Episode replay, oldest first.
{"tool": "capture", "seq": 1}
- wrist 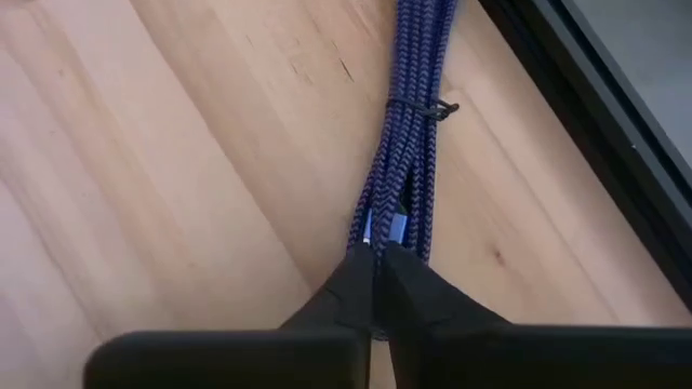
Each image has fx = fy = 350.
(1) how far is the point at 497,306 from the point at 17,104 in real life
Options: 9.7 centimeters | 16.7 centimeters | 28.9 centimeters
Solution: 16.7 centimeters
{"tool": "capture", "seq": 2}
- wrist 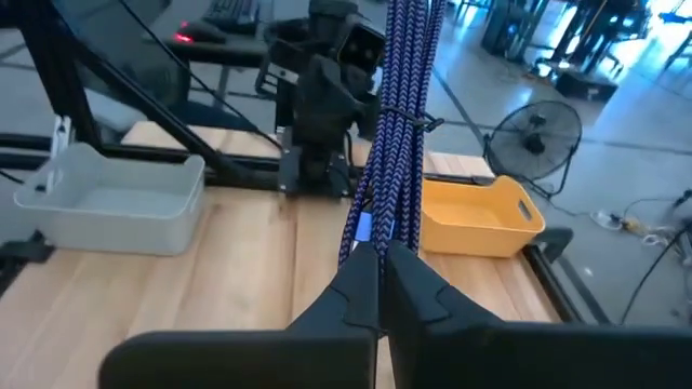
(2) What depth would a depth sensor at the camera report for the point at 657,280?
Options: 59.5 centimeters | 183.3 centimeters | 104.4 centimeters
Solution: 183.3 centimeters
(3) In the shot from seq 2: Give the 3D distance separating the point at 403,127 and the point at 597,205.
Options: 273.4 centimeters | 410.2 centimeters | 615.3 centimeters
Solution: 273.4 centimeters
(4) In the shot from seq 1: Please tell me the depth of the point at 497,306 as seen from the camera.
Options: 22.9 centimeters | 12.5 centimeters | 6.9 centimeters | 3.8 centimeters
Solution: 12.5 centimeters
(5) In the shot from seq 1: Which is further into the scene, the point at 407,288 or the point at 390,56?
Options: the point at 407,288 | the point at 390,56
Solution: the point at 390,56
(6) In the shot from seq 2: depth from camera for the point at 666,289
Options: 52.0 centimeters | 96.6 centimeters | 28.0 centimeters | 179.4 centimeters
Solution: 179.4 centimeters
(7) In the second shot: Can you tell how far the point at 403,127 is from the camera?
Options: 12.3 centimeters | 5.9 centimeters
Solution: 12.3 centimeters
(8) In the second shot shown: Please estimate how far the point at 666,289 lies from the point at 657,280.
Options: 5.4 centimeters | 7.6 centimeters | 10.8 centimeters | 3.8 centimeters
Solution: 5.4 centimeters
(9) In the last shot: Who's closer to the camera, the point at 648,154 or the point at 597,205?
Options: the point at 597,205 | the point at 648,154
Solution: the point at 597,205
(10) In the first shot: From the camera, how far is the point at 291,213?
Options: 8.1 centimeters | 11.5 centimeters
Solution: 11.5 centimeters
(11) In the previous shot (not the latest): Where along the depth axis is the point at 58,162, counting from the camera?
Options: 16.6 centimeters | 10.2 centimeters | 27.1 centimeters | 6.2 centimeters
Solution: 10.2 centimeters
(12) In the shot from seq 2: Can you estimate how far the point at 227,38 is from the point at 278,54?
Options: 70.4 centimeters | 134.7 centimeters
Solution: 70.4 centimeters
